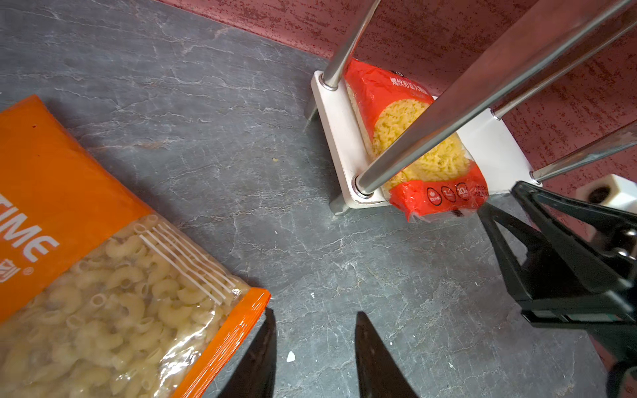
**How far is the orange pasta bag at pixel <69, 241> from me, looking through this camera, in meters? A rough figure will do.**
0.16

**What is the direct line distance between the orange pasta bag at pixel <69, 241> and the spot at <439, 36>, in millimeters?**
664

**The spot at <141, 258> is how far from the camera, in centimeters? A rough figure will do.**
18

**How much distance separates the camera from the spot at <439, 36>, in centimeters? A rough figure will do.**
49

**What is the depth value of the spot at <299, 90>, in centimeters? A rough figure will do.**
39

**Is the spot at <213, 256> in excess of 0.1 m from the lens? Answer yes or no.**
yes

